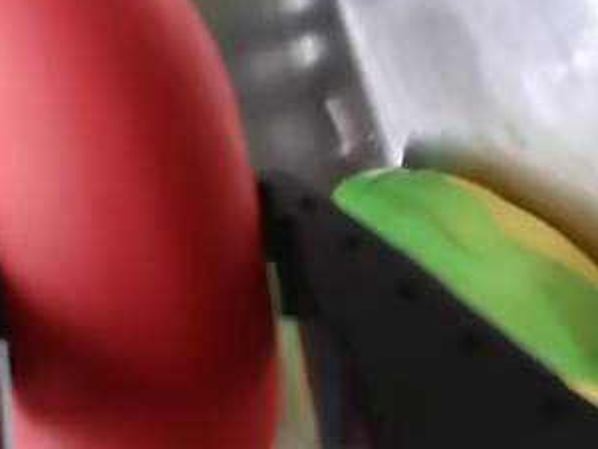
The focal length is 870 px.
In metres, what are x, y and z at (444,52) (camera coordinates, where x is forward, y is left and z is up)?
(0.231, -0.040, 0.048)

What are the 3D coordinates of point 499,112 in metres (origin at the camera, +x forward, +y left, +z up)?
(0.227, -0.054, 0.031)

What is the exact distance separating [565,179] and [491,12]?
4.8 cm

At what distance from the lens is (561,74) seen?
0.206 metres

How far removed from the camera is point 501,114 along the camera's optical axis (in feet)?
0.746

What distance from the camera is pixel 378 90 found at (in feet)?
0.834

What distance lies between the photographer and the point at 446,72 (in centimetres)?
23.4

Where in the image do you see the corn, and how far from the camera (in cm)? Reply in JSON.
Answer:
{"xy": [533, 295], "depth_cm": 20.5}

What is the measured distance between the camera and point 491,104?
22.8 centimetres

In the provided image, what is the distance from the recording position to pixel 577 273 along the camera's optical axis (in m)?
0.207

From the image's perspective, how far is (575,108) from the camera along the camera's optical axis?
0.208 m

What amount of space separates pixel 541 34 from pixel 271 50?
8.2 cm

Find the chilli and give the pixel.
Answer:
(106, 263)

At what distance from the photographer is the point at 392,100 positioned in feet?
0.830
